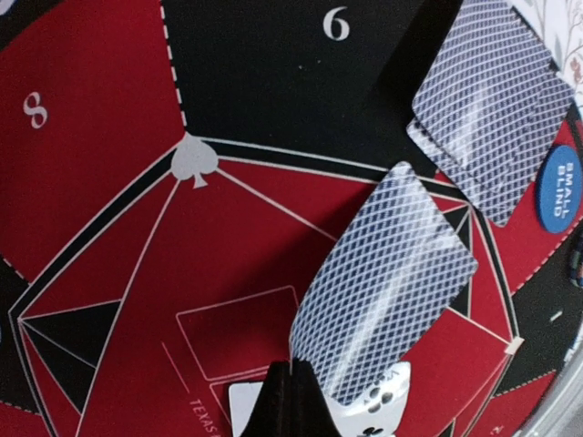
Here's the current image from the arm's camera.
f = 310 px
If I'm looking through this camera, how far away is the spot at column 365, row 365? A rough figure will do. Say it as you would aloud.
eleven centimetres

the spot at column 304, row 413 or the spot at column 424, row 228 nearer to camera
the spot at column 304, row 413

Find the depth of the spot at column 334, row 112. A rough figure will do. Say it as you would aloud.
ten centimetres

